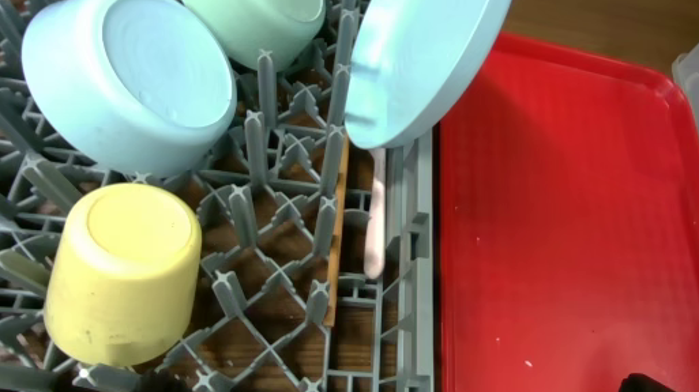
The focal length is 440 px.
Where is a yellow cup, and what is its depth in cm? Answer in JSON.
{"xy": [120, 297], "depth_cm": 20.1}
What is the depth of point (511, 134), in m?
0.435
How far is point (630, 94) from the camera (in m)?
0.501
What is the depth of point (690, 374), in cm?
38.8
